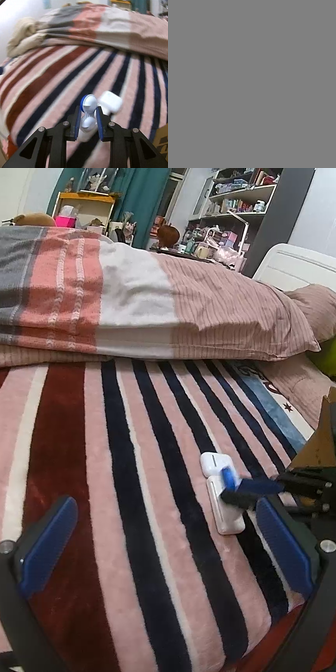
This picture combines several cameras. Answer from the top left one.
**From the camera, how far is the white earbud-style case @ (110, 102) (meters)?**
0.168 meters

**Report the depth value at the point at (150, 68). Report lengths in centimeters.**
25.6 centimeters

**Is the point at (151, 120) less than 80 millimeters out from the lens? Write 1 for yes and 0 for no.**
0

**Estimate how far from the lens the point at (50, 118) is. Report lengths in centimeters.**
16.8 centimeters

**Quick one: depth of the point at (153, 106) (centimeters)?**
15.3 centimeters

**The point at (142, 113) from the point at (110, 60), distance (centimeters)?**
22.7 centimeters

